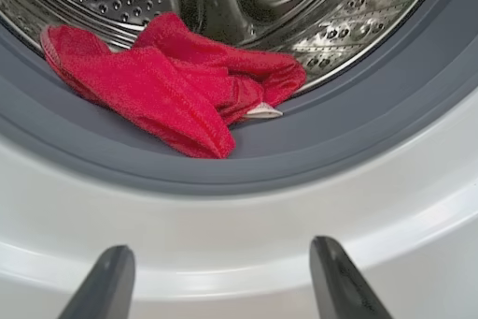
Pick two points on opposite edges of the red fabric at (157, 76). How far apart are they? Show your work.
Real size ≈ 13.5 cm
Opposite edges: (42, 35), (249, 109)
Size in pixels = √((249 − 42)² + (109 − 35)²) = 220 px
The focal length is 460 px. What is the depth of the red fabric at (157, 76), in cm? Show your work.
Depth = focal length × real size ÷ size in pixels = 460 × 13.5 ÷ 220 = 28.2 cm
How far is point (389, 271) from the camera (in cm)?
32.3
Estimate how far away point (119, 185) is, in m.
0.262
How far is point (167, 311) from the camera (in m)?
0.314
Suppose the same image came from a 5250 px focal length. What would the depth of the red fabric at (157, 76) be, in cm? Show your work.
Depth = focal length × real size ÷ size in pixels = 5250 × 13.5 ÷ 220 = 322.2 cm
